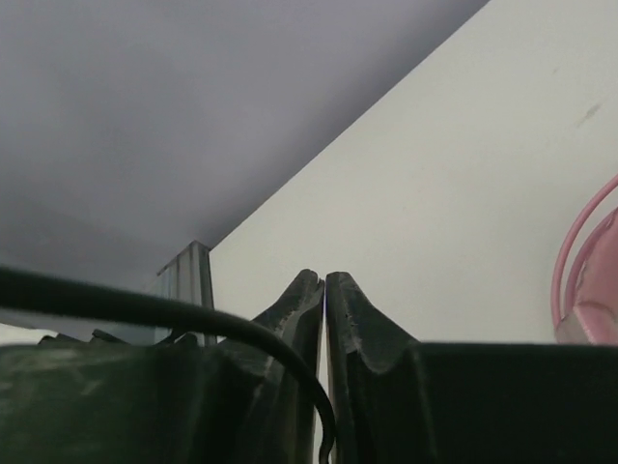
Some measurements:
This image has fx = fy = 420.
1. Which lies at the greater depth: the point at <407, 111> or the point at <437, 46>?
point at <437, 46>
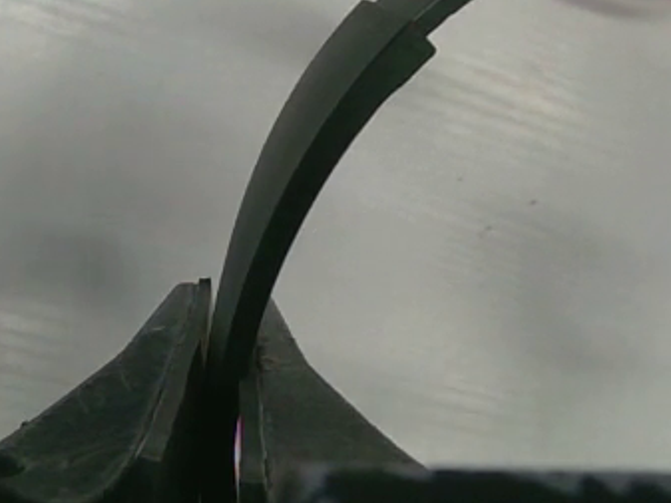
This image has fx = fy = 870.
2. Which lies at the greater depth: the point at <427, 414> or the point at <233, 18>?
point at <427, 414>
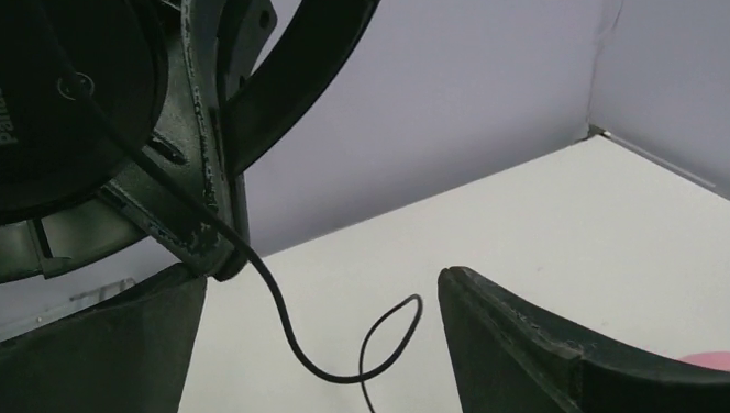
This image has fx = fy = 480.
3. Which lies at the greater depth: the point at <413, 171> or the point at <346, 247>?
point at <413, 171>
